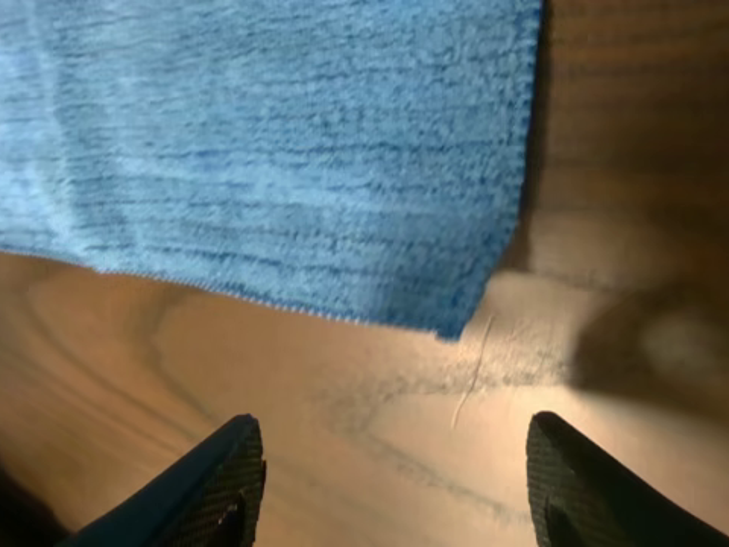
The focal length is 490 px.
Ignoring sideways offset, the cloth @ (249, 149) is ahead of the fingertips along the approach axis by 5 centimeters.
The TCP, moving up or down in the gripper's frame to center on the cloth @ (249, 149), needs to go 5 centimeters up.
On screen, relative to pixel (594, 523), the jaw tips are higher.
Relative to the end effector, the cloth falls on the left.
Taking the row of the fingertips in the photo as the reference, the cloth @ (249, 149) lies above it.
